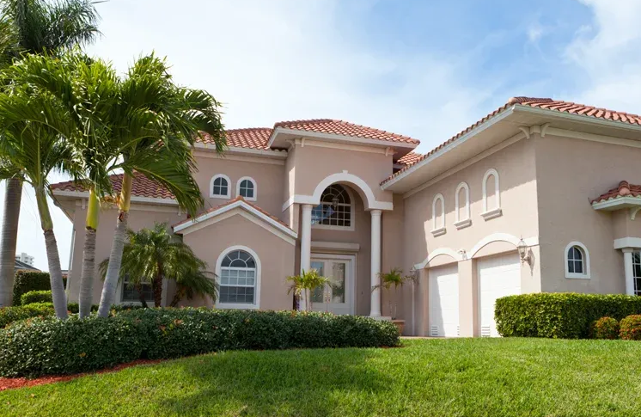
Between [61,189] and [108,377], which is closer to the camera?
[108,377]

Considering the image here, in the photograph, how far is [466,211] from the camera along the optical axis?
1738cm

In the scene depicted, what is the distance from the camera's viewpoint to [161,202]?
20.1 meters

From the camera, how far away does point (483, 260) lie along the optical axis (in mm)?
16749

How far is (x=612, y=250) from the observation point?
1447 cm

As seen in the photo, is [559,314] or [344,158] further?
[344,158]

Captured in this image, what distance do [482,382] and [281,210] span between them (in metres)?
14.5

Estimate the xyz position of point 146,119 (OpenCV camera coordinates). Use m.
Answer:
(-2.93, -1.50, 9.99)

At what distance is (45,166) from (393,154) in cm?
1346

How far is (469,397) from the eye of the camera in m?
7.65

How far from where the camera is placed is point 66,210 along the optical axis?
20.6m

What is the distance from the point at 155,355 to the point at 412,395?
431 cm

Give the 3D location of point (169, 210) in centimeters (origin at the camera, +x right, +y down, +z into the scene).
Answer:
(-518, 6, 2043)

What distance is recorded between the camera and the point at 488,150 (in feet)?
53.5

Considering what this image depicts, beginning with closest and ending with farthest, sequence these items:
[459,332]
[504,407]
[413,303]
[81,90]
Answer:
[504,407], [81,90], [459,332], [413,303]

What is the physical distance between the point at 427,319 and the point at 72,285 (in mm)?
11714

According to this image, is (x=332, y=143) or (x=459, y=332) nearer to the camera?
(x=459, y=332)

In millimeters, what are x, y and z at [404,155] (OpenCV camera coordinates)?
(3153, -2007, 22461)

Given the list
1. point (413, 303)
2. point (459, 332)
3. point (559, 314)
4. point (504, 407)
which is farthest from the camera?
point (413, 303)

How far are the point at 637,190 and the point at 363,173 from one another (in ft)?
29.4

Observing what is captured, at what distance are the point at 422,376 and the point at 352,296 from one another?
1353 centimetres

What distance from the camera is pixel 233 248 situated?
18.1 m

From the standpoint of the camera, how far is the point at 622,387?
8128 millimetres
